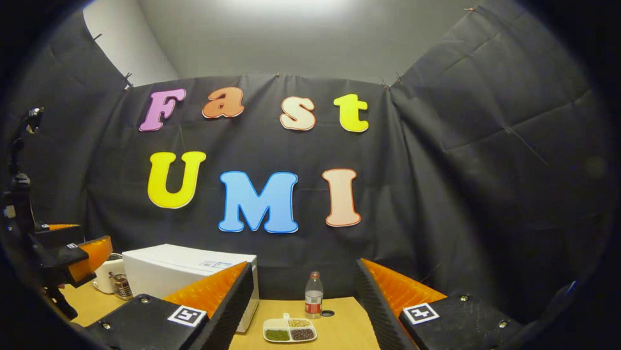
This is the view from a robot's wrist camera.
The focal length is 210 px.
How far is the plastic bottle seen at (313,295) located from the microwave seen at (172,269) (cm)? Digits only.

45

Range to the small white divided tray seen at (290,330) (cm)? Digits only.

45

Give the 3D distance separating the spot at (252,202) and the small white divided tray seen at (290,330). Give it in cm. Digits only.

61

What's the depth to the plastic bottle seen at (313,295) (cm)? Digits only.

57

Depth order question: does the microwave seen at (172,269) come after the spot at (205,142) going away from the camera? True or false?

false

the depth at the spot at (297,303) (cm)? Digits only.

68

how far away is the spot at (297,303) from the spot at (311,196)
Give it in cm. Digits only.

54

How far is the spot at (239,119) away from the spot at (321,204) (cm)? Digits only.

63

